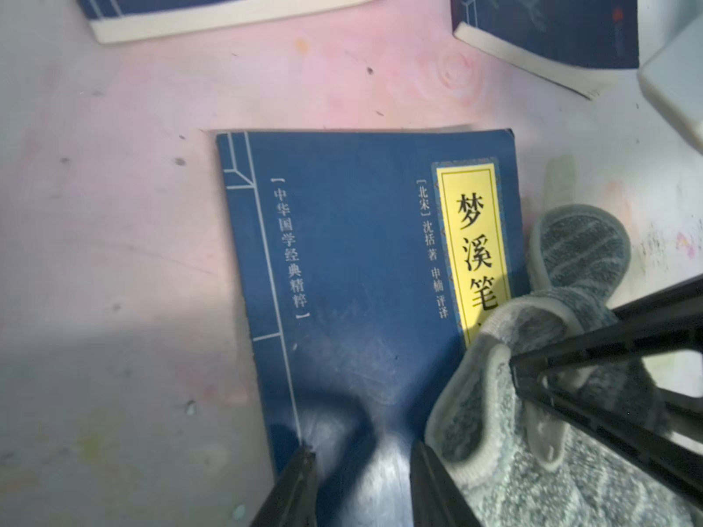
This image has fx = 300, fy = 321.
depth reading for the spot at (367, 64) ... 14.1 centimeters
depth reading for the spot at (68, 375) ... 8.4 centimeters
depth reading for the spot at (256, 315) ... 9.8 centimeters
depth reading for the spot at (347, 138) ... 11.7 centimeters
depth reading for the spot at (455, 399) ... 11.3 centimeters
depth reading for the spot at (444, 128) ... 15.3 centimeters
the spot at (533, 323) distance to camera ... 11.8 centimeters
